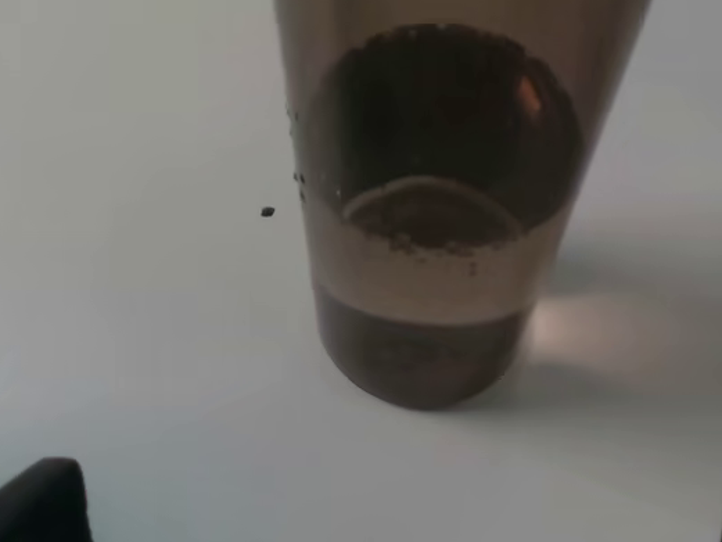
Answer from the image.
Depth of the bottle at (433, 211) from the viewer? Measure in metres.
Close to 0.160 m.
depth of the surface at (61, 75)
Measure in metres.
0.299 m or so.
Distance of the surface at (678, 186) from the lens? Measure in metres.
Somewhere near 0.279 m.
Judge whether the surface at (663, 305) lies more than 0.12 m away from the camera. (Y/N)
Y
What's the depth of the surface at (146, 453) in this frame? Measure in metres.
It's roughly 0.229 m from the lens.
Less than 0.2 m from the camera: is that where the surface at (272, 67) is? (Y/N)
N
